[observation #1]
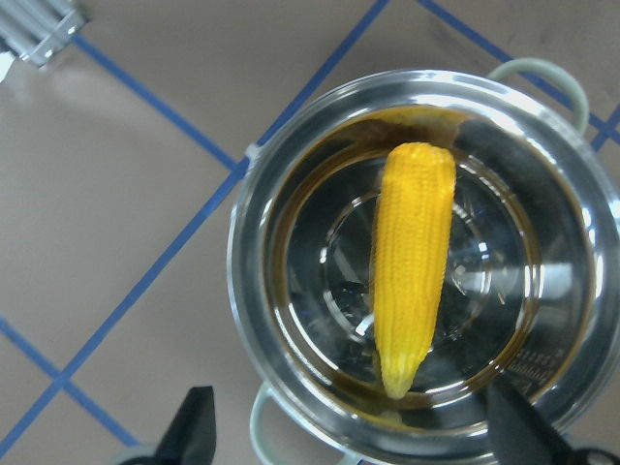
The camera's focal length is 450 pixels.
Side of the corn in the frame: right.
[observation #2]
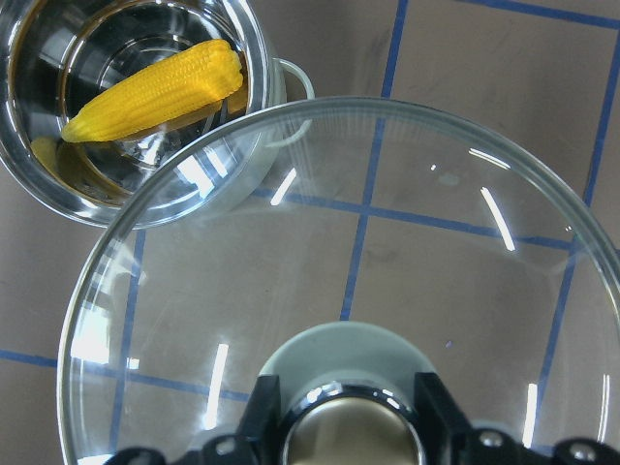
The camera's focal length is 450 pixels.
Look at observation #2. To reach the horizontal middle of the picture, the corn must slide right.
